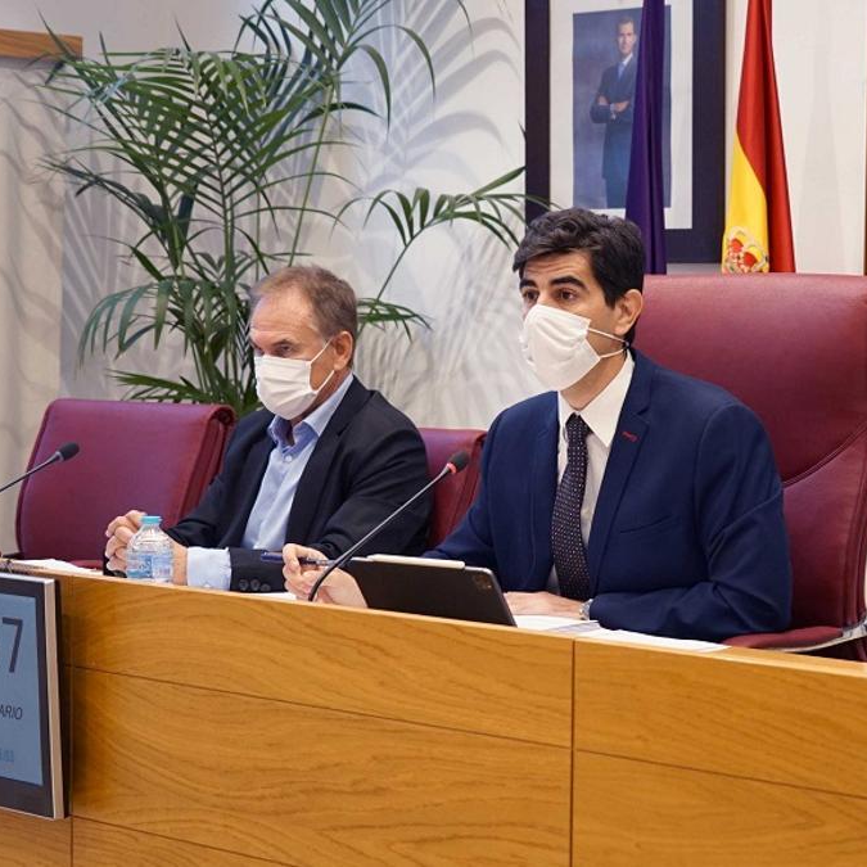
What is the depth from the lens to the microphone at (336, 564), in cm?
259.0
